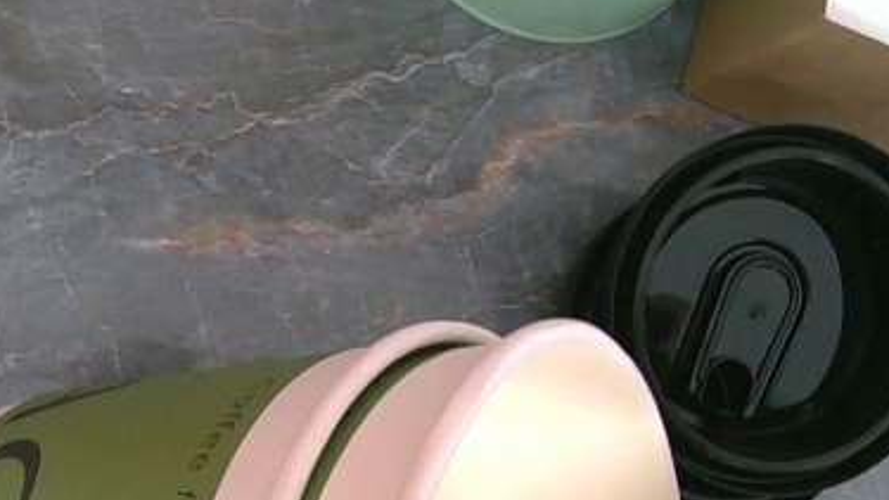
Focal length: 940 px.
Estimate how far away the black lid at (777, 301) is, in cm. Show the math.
Physical size: about 9.1 cm
Endpoints: (695, 153), (869, 465)
Size in the image = sqrt((869 - 695)^2 + (465 - 153)^2) = 357 px
Depth = focal length * physical size / size in the image = 940 * 9.1 / 357 = 24.0 cm
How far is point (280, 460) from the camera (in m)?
0.116
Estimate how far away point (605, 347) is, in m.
0.136
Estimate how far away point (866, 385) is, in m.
0.245
